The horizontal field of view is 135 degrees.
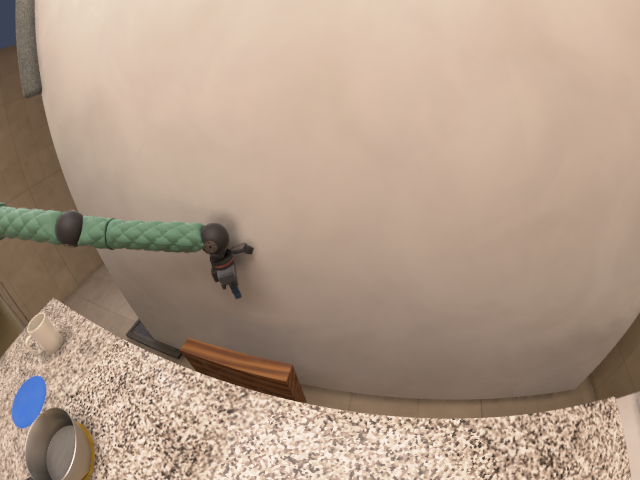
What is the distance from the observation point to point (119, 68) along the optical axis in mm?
541

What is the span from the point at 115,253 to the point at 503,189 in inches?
59.49

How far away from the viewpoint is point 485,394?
95.5 centimetres

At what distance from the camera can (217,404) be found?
0.373 metres

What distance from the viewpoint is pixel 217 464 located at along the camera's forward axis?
283mm

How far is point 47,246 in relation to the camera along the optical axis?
1752mm

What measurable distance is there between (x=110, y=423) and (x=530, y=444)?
0.702m

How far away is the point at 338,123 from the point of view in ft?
1.729

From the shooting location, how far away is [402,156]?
531 mm

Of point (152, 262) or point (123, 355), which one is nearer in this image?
point (123, 355)

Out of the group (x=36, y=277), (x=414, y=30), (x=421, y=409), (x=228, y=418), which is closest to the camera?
(x=228, y=418)

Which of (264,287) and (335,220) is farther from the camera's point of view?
(264,287)

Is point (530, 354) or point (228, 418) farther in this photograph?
point (530, 354)

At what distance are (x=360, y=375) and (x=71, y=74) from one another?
66.18 inches

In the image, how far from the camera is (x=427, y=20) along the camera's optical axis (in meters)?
0.362

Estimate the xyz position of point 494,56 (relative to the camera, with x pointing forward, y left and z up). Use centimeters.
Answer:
(36.0, -33.2, 34.9)

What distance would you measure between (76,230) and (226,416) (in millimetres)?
692

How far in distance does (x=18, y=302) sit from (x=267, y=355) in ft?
8.650

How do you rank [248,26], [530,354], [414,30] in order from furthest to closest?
[530,354]
[248,26]
[414,30]

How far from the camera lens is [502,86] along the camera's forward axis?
38.8 centimetres

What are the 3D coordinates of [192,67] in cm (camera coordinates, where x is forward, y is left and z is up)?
(51.5, 30.7, 41.6)

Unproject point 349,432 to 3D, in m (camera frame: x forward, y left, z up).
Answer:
(0.323, -0.042, -0.277)

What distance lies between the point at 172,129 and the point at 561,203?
1011mm
